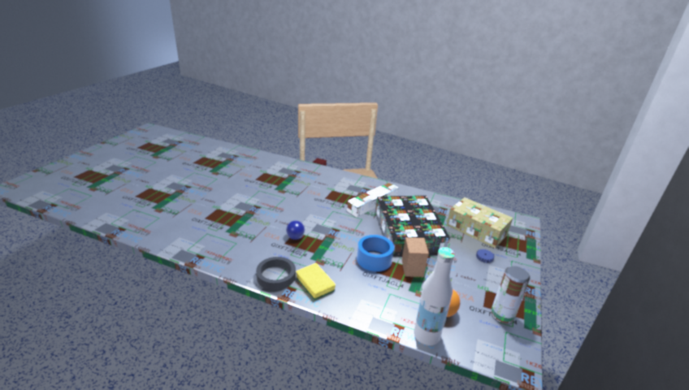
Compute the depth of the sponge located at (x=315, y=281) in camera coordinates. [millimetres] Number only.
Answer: 987
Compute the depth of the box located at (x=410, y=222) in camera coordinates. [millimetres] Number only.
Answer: 1175
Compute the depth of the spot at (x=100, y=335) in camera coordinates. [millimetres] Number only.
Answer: 1807
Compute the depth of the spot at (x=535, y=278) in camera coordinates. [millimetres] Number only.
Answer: 1081
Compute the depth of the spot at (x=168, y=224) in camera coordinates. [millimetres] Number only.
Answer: 1189
